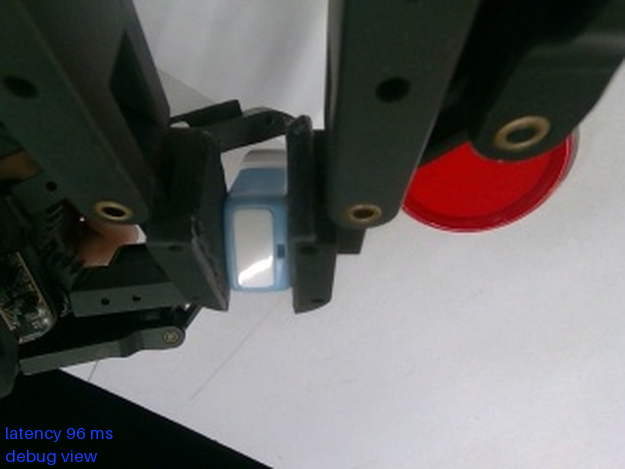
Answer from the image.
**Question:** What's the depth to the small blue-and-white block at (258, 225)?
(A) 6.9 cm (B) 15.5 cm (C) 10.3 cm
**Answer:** (C)

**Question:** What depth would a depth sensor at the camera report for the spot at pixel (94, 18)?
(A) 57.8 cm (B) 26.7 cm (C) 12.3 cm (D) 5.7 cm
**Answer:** (D)

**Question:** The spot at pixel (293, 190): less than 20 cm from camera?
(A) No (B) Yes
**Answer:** (B)

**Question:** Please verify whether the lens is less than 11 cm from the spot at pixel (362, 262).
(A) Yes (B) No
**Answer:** (B)

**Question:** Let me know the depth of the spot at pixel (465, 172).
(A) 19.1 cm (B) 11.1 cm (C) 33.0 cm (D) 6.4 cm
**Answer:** (A)

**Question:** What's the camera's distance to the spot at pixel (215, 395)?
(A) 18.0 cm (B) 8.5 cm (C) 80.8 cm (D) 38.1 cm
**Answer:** (D)

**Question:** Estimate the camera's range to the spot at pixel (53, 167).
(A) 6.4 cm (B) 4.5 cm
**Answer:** (A)

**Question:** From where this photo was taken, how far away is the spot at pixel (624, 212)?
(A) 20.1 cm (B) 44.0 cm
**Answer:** (A)

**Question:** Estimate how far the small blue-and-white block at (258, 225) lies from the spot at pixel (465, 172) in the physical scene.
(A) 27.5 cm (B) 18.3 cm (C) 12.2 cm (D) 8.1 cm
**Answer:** (C)

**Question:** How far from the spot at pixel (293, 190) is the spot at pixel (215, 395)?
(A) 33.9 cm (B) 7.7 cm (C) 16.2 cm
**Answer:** (A)

